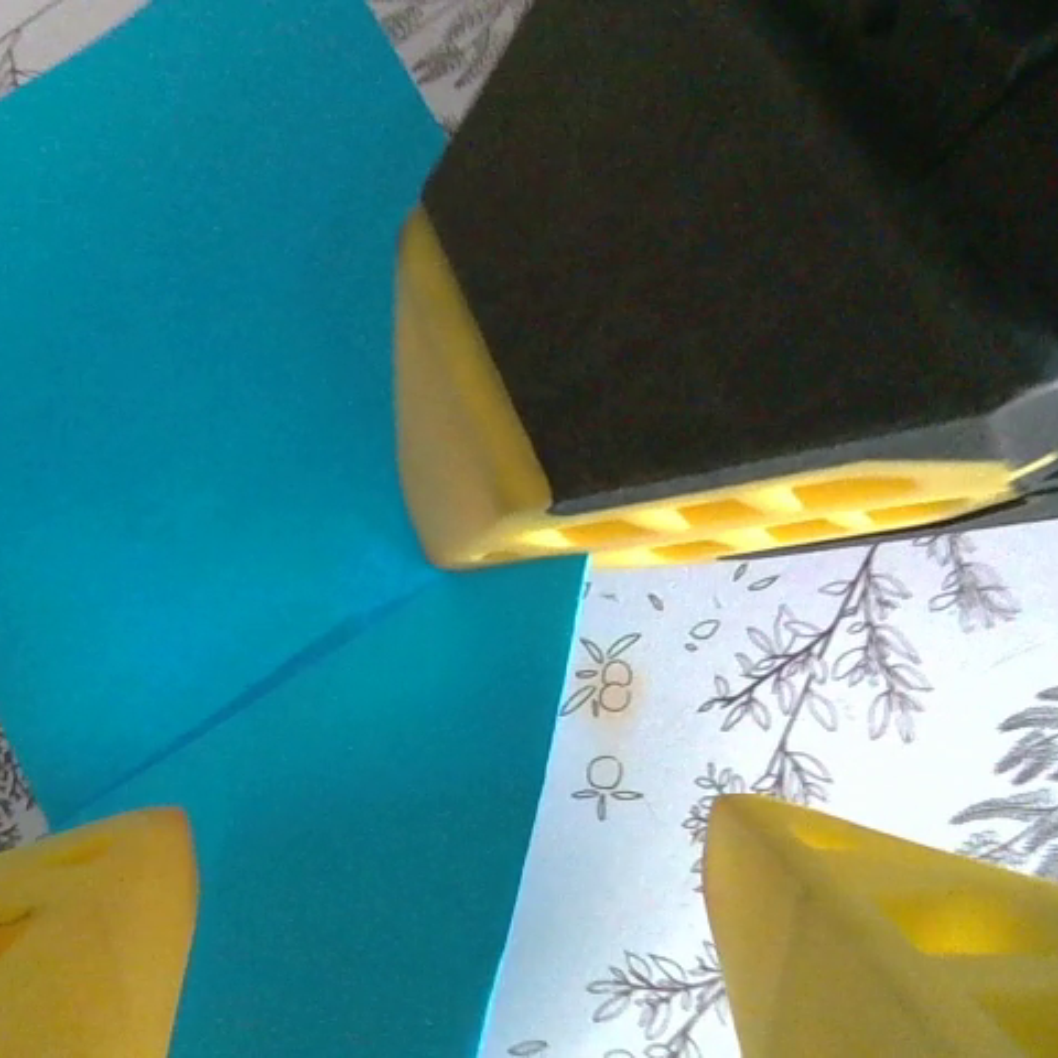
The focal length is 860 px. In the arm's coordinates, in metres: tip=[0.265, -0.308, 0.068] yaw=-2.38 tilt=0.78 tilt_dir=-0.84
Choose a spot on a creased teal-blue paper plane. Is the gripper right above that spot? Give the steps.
Creased teal-blue paper plane: pixel (100, 314)
Going straight down, the gripper lands at: (443, 840)
Offset right in the picture ≈ -0.049 m
Offset up in the picture ≈ 0.073 m
Picture right, in the arm's axes = (cos(yaw), sin(yaw)) = (cos(-2.38), sin(-2.38)) = (-0.724, -0.690)
Picture up, in the arm's axes = (-sin(yaw), cos(yaw)) = (0.690, -0.724)
Move = offset right × picture right + offset up × picture up = -0.049 × (-0.724, -0.690) + 0.073 × (0.690, -0.724) = (0.086, -0.019) m
Target = tip + move = (0.265, -0.308) + (0.086, -0.019) = (0.351, -0.327) m
Distance to move = √(0.086² + (-0.019)²) = 0.088 m
Lined up (within 0.02 m)? 0.088 ≥ 0.02, so no
